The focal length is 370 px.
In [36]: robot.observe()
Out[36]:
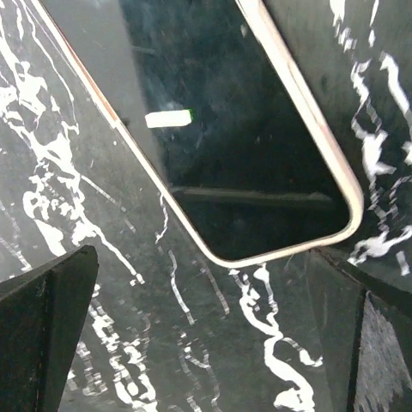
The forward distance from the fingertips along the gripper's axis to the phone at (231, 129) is 3.3 centimeters.
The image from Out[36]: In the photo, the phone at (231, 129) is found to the right of the gripper.
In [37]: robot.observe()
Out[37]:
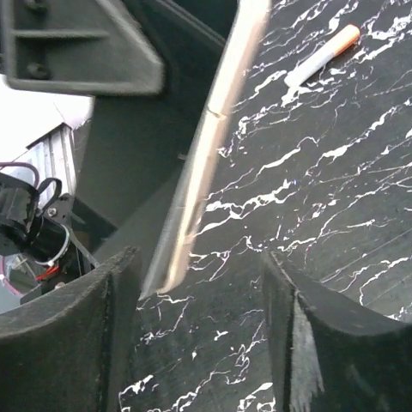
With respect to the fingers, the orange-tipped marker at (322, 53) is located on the right.
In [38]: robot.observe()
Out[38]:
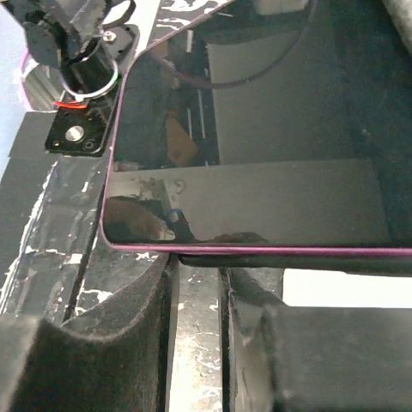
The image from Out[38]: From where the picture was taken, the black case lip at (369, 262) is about 6.3 centimeters away.
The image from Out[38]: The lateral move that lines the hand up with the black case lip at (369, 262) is 3.3 centimeters to the right.
